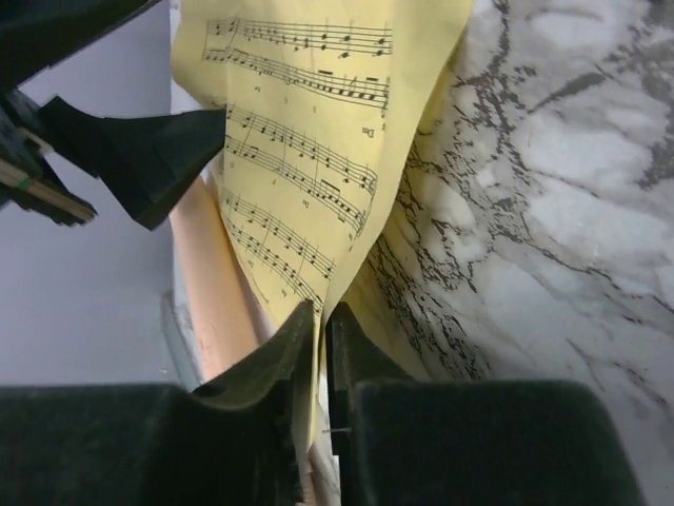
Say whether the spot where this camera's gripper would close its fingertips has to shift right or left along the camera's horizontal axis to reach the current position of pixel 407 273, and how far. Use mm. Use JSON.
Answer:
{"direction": "right", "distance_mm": 27}

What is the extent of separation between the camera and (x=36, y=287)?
0.456 meters

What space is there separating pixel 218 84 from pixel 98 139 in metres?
0.077

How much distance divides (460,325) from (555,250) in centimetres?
3.6

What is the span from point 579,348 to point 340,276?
0.262 feet

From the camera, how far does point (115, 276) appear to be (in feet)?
1.631

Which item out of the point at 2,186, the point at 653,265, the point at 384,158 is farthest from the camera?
the point at 2,186

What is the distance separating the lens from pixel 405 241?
128 mm

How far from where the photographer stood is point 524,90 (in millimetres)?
88

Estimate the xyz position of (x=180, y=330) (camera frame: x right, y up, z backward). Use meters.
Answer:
(-0.189, -0.088, -0.488)

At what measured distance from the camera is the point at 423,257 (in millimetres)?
123

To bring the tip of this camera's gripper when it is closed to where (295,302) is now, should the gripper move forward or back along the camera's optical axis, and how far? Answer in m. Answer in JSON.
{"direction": "forward", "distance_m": 0.032}

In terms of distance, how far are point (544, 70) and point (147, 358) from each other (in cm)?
64.9

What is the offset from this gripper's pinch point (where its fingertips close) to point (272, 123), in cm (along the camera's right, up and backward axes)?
(-2.4, 7.8, -3.4)

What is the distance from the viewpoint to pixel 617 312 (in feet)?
0.261

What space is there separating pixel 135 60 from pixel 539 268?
0.402 meters

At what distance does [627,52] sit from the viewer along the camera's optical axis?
0.072 m

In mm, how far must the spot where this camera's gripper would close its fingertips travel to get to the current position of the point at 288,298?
41

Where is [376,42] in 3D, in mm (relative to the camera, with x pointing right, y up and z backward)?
(11, 64, -124)

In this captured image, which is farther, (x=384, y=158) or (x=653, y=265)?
(x=384, y=158)

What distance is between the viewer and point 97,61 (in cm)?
35.6

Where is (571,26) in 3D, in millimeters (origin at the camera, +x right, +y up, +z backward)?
(45, 44, -79)

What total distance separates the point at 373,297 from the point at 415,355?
0.026 metres

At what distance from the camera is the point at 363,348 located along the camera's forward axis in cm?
9.8

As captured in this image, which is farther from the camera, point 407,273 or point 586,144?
point 407,273

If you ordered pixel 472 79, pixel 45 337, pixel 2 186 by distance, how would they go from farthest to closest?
pixel 45 337, pixel 2 186, pixel 472 79
